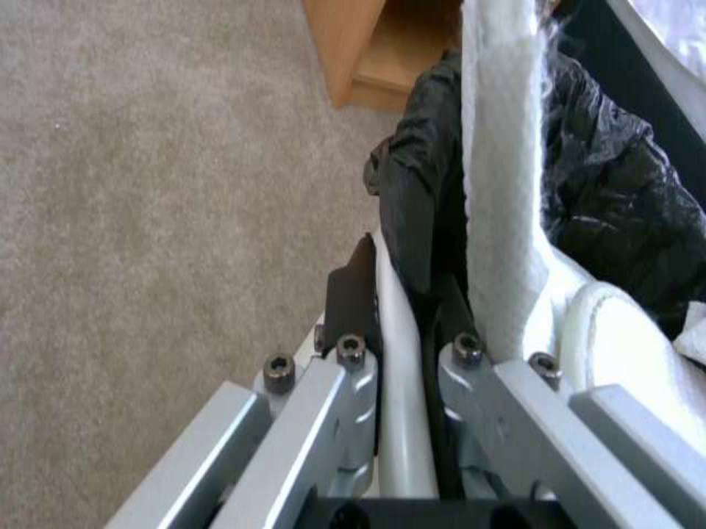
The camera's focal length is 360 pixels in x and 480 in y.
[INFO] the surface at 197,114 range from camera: 21.7 in
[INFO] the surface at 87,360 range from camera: 14.6 in
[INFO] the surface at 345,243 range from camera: 23.1 in
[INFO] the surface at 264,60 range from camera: 26.2 in
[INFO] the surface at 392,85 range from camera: 28.3 in
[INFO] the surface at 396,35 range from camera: 31.1 in
